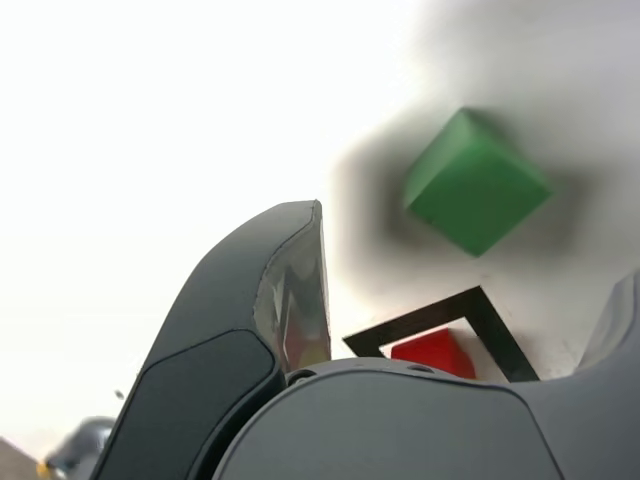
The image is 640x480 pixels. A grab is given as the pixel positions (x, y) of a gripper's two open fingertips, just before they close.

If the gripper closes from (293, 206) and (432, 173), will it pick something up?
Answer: No

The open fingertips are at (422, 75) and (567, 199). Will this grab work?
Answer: Yes

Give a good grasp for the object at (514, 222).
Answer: [[412, 242], [530, 78]]

